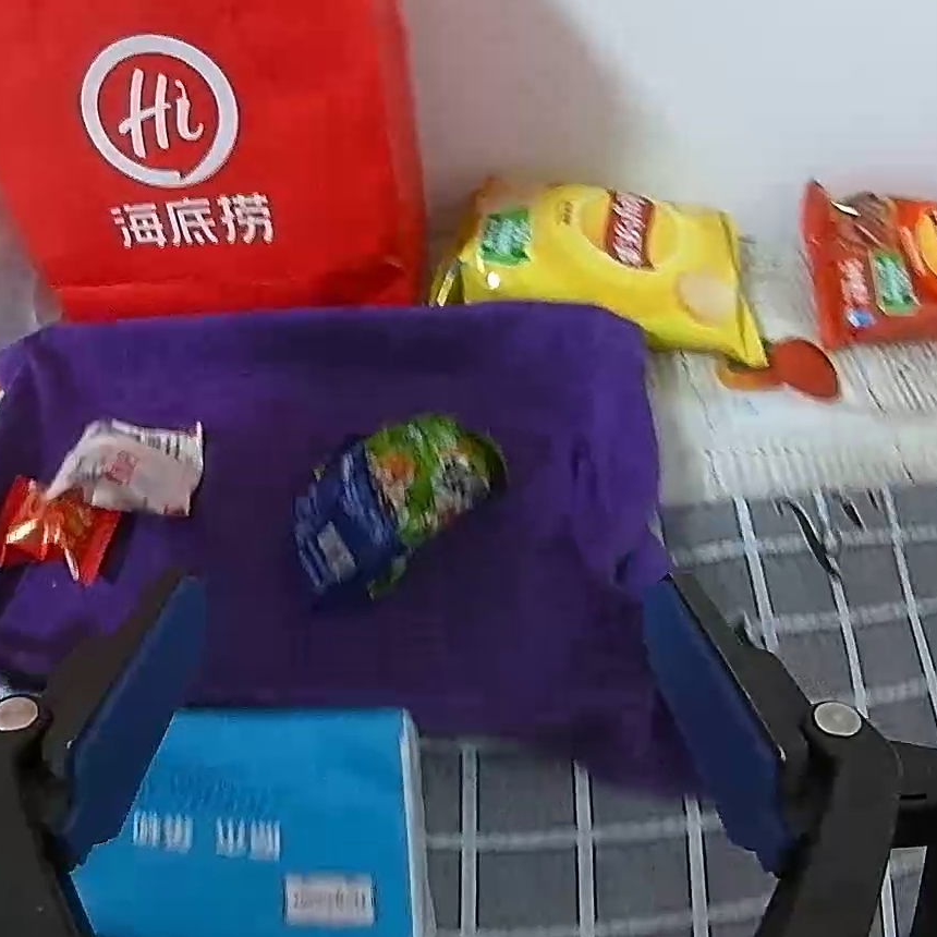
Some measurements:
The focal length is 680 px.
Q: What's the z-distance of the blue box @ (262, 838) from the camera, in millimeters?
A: Looking through the camera, the blue box @ (262, 838) is about 165 mm away.
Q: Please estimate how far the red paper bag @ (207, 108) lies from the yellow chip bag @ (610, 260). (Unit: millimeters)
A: As the crow flies, the red paper bag @ (207, 108) to the yellow chip bag @ (610, 260) is 229 mm.
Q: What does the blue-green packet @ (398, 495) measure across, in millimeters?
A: The real width of the blue-green packet @ (398, 495) is roughly 52 mm.
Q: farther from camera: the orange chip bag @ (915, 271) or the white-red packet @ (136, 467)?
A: From the camera's viewpoint, the farther of the orange chip bag @ (915, 271) and the white-red packet @ (136, 467) is the orange chip bag.
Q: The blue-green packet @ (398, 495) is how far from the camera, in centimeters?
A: The camera is separated from the blue-green packet @ (398, 495) by 27.1 cm.
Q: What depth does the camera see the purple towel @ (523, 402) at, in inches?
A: Relative to the camera, the purple towel @ (523, 402) sits at a depth of 13.3 in.
